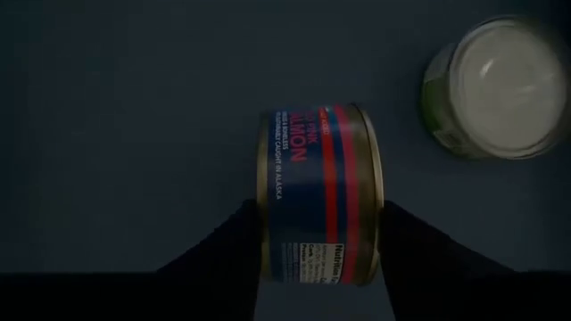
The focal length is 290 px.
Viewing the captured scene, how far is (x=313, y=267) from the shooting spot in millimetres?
100

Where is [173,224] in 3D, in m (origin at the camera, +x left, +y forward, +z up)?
(0.068, 0.172, -0.037)

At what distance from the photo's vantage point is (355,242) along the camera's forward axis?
96 mm

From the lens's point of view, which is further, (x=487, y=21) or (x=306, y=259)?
(x=487, y=21)

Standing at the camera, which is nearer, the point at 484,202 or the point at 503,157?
the point at 503,157

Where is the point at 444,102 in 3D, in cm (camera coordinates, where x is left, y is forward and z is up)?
(-9.1, 16.8, 3.4)

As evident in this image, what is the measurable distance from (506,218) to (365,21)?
6.51 inches

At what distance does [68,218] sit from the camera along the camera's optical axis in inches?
6.51

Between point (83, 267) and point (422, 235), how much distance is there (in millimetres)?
182

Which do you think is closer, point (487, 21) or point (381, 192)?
point (381, 192)

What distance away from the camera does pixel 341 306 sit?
181 millimetres

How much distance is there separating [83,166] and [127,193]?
29 millimetres

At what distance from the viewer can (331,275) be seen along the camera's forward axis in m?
0.103

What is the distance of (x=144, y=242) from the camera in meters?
0.170

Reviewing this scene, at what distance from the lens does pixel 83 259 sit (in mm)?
165

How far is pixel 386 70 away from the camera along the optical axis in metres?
0.193

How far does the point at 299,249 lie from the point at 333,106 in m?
0.057

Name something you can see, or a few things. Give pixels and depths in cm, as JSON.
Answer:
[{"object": "salmon tin", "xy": [317, 192], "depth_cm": 9.4}]
